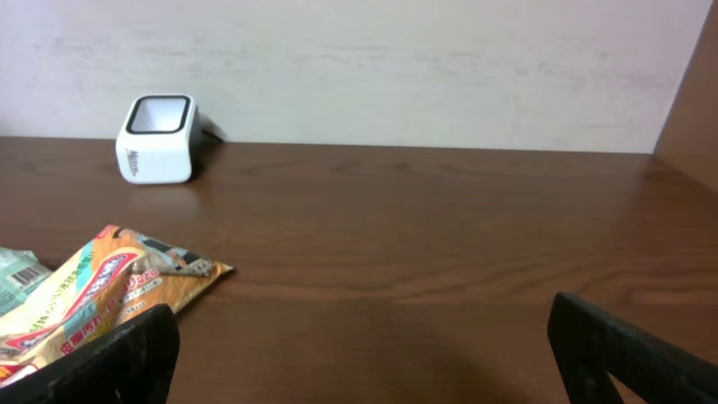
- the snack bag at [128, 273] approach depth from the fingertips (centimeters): 15.7
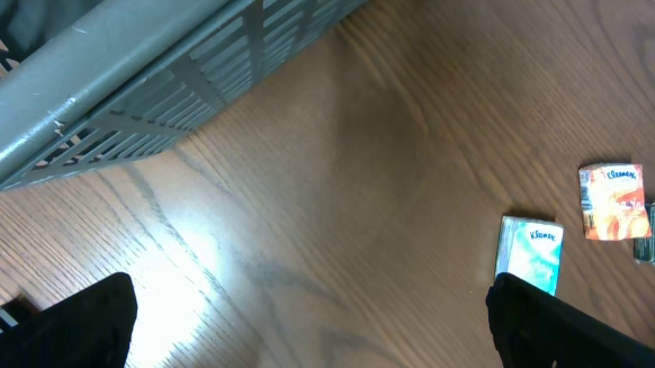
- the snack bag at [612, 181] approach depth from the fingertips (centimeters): 24.2
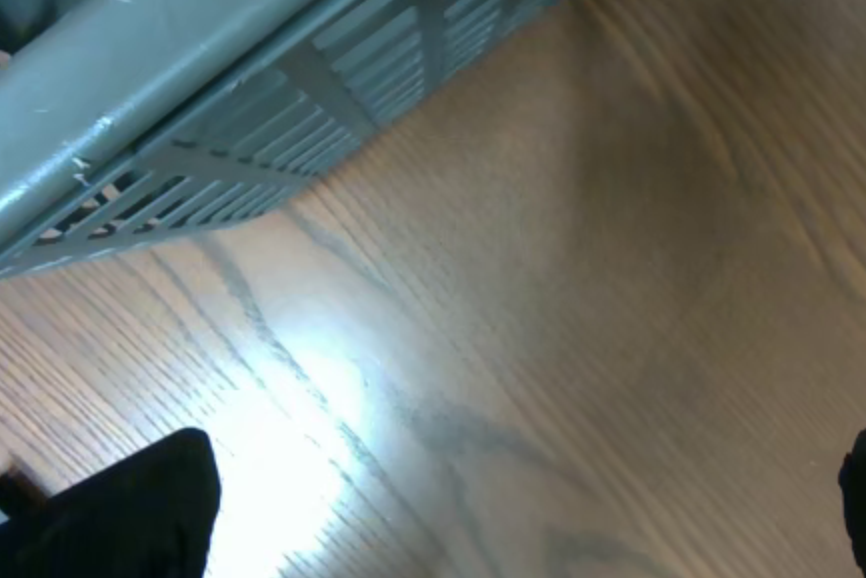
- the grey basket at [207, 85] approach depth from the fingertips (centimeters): 5.4
